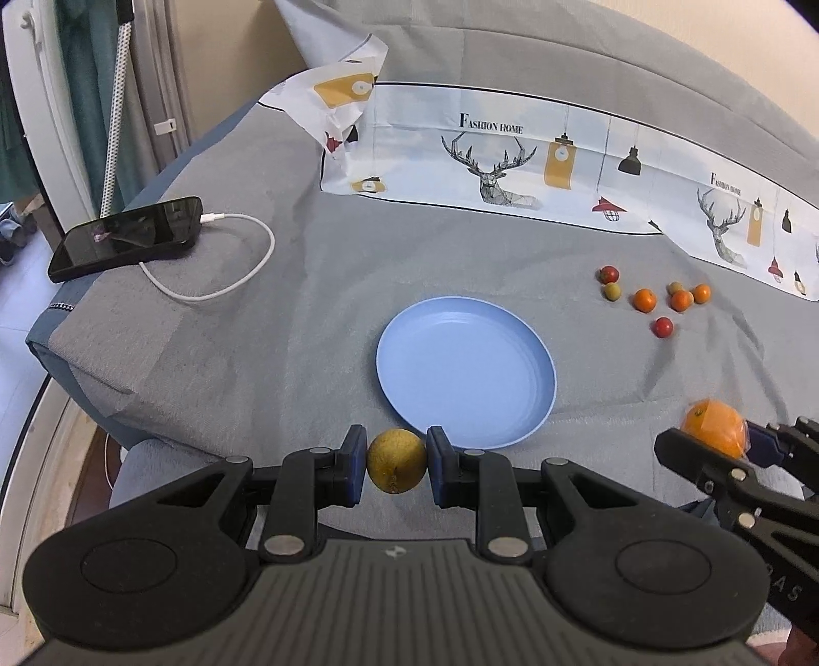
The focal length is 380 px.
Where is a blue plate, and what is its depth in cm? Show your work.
Location: (464, 328)
Edge pixels: (380, 336), (552, 406)
Size in pixels = sqrt((552 - 380)^2 + (406 - 336)^2) = 186 px
Real size: about 19.6 cm
Distance from the camera = focal length * real size / size in pixels = 380 * 19.6 / 186 = 40.0 cm
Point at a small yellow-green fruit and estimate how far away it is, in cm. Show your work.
Location: (395, 461)
Edge pixels: (396, 428), (396, 494)
Size in pixels = 494 - 428 = 66 px
Real size: about 2.4 cm
Distance from the camera = focal length * real size / size in pixels = 380 * 2.4 / 66 = 13.8 cm
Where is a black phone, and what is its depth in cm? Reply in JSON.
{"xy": [128, 238], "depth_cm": 26.3}
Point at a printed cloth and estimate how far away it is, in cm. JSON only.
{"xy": [512, 154], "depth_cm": 66.6}
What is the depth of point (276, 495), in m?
0.078
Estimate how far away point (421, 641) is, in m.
0.039
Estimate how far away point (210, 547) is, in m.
0.055
